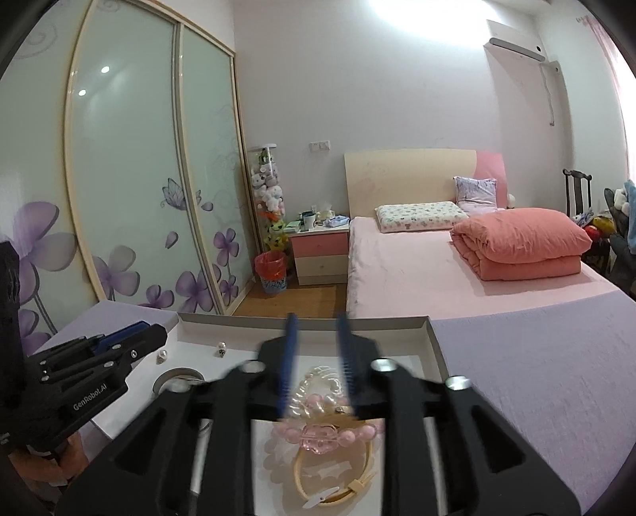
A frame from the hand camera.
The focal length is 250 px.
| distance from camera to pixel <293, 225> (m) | 2.03 |
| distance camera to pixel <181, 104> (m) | 1.12 |
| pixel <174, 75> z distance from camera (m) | 1.03 |
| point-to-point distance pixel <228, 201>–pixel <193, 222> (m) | 0.47 |
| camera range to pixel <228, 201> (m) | 1.80 |
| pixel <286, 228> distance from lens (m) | 2.00 |
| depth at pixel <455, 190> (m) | 1.80 |
